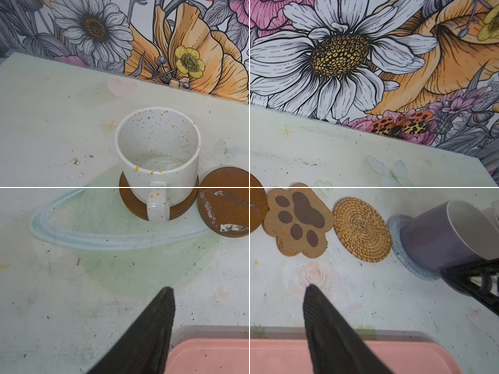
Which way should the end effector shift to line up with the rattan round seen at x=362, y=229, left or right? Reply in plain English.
To reach the rattan round seen at x=362, y=229, the hand has to go right.
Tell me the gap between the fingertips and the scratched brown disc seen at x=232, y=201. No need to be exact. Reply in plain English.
Right now, the scratched brown disc seen at x=232, y=201 is 227 mm from the gripper tips.
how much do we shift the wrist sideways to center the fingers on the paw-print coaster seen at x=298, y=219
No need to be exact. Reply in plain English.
The TCP must translate sideways to align with the paw-print coaster seen at x=298, y=219, by 97 mm to the right.
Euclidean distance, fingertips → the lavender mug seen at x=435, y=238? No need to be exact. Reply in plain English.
The lavender mug seen at x=435, y=238 is located 364 mm from the end effector's fingertips.
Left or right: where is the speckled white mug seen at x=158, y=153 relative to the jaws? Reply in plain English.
Relative to the end effector, the speckled white mug seen at x=158, y=153 falls on the left.
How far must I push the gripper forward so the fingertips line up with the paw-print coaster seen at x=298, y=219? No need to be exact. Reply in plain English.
The fingertips would draw level with the paw-print coaster seen at x=298, y=219 after a forward move of 214 mm.
